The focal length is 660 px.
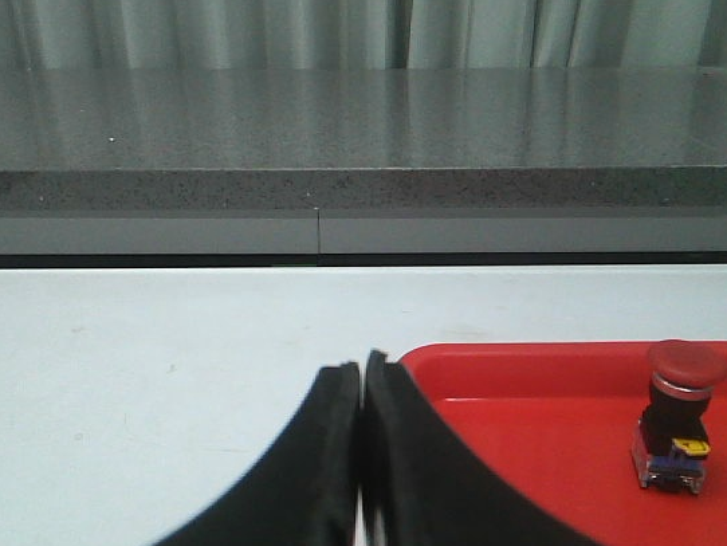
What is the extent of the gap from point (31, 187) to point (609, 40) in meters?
1.04

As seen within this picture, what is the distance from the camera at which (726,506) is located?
352 mm

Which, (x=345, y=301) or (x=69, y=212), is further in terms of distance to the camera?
(x=69, y=212)

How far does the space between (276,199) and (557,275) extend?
0.884 ft

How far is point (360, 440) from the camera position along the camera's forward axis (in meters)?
0.11

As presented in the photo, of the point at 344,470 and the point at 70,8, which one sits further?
the point at 70,8

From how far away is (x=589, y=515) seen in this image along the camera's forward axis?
347 mm

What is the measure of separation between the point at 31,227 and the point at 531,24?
0.91 m

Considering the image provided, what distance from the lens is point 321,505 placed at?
7.3 centimetres

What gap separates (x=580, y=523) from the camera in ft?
1.12

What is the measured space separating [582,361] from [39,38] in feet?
3.61

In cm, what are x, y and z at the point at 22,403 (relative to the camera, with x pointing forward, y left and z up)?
(44.3, 22.7, -8.6)

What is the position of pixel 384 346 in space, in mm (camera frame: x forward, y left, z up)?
(504, -16, -56)

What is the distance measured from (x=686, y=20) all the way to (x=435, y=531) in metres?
1.33

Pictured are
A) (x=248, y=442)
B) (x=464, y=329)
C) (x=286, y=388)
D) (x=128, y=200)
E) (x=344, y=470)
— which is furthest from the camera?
(x=128, y=200)

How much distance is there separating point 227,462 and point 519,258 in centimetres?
36.4

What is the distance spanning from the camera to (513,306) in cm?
55.8

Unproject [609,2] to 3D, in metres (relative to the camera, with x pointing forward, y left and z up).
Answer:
(1.172, -0.439, 0.484)

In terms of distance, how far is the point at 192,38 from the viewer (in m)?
1.17

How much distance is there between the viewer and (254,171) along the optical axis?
595mm

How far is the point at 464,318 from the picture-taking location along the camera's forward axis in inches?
21.29

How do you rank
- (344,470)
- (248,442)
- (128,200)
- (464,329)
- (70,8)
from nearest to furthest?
(344,470) < (248,442) < (464,329) < (128,200) < (70,8)

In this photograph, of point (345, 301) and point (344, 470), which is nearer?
point (344, 470)
